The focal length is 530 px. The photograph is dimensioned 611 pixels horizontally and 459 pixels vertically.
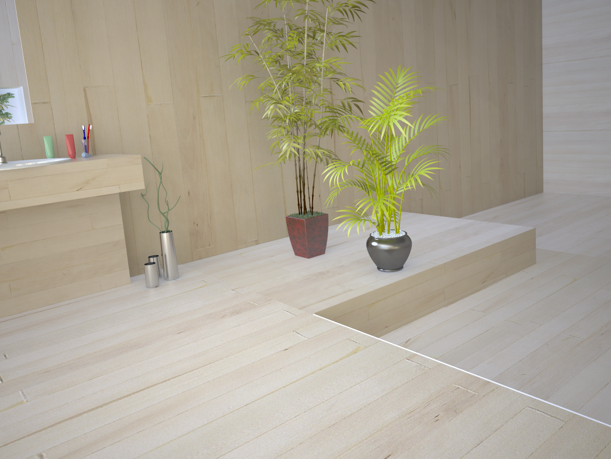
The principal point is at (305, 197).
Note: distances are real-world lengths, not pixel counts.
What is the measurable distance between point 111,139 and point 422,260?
6.53 feet

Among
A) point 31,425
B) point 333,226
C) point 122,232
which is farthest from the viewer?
point 333,226

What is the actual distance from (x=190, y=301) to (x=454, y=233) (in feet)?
6.41

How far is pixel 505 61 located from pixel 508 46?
0.17 metres

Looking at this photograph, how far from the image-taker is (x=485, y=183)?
5728 mm

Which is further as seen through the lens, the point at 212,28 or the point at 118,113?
the point at 212,28

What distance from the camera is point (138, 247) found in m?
3.30

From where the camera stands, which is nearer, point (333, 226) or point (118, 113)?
point (118, 113)

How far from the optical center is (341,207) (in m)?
4.39

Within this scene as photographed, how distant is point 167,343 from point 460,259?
180 cm

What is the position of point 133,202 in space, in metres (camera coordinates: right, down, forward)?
(-1.06, 0.03, 3.27)

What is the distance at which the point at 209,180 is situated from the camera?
3587mm

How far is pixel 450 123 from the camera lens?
525cm

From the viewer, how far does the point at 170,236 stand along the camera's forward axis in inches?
123

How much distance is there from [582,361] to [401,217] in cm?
218

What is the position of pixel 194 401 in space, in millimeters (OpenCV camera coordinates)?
(-372, 680, 1766)

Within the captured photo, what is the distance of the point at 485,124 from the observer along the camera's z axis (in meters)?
5.64

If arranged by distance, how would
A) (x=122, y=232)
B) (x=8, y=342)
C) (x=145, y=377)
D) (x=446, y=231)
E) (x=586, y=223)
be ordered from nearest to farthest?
(x=145, y=377)
(x=8, y=342)
(x=122, y=232)
(x=446, y=231)
(x=586, y=223)

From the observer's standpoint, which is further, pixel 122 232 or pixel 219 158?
pixel 219 158

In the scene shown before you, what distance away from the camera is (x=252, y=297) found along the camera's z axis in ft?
9.01

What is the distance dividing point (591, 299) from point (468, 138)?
270 cm

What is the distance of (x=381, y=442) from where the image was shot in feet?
4.82

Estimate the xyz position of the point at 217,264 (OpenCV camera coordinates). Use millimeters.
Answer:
(-571, 432, 3428)
